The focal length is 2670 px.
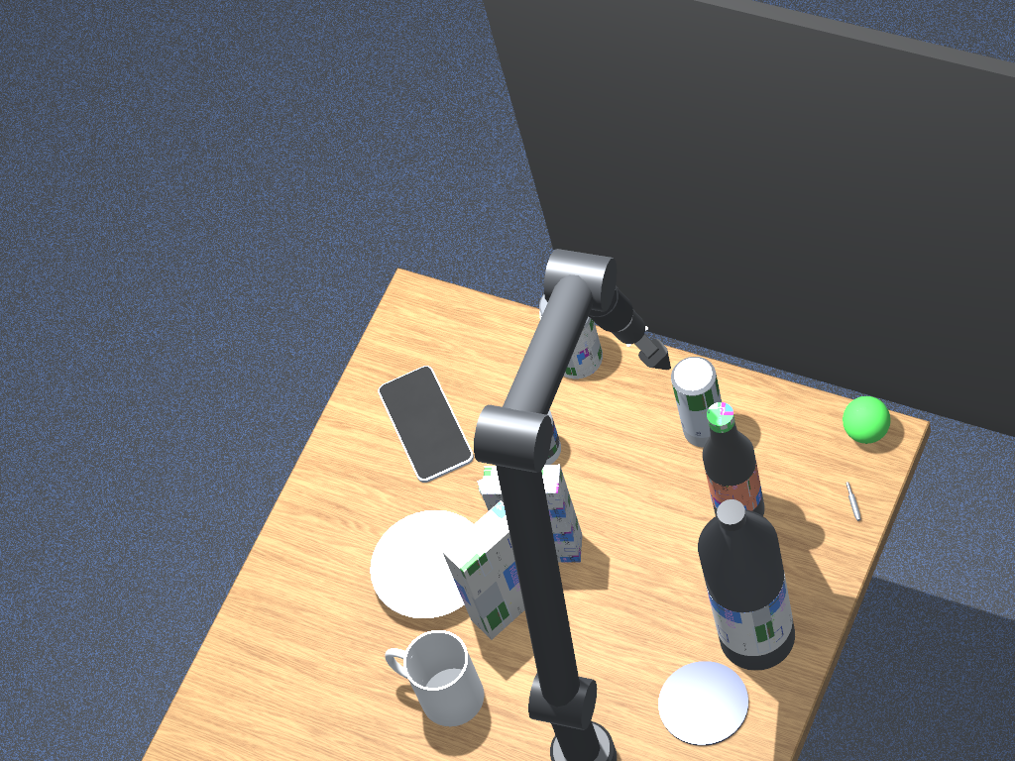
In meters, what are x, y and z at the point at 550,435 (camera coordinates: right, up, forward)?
(0.041, -0.053, 2.573)

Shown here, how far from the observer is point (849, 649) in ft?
12.371

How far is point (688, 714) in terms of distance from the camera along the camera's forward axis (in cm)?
306.0

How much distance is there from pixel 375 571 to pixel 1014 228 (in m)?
0.939

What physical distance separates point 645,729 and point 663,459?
353 mm

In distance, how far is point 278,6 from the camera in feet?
14.923

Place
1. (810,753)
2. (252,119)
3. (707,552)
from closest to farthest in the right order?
1. (707,552)
2. (810,753)
3. (252,119)

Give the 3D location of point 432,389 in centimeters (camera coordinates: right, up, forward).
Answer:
(-9.3, -1.2, 333.6)

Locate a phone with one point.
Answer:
[425,424]

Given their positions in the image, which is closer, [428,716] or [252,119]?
[428,716]

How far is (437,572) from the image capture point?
3.209 meters

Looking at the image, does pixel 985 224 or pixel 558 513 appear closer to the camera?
pixel 558 513

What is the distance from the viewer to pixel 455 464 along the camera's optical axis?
3276 mm

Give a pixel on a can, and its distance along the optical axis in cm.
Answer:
(695, 396), 313.0 cm

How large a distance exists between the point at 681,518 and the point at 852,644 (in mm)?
676

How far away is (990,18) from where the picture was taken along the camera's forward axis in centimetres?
428.3

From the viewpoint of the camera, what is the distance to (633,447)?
3.255 metres

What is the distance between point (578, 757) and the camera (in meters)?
2.996

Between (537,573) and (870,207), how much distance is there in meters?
1.035
